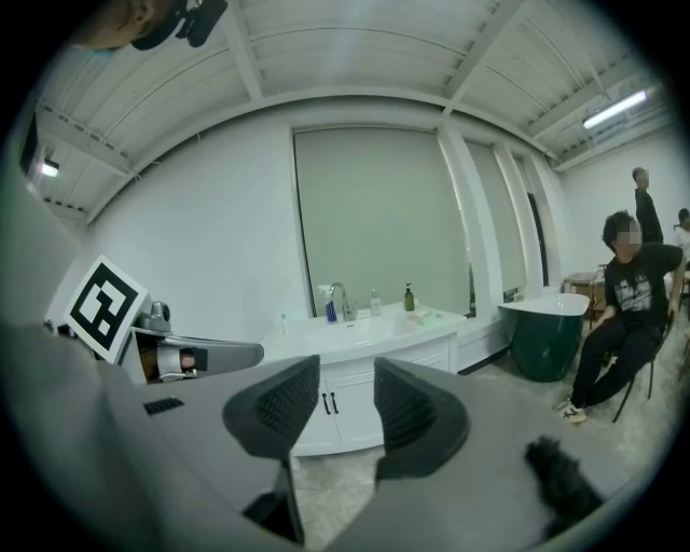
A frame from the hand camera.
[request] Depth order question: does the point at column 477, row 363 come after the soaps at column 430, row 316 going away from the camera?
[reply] yes
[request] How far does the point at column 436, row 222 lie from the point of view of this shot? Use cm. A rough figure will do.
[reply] ~137cm
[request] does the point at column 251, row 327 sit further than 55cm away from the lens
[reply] yes
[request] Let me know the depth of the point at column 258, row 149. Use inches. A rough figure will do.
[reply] ~42in
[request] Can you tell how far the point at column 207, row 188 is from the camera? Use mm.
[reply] ~1024mm
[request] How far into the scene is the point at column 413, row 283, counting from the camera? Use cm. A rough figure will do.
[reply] ~135cm
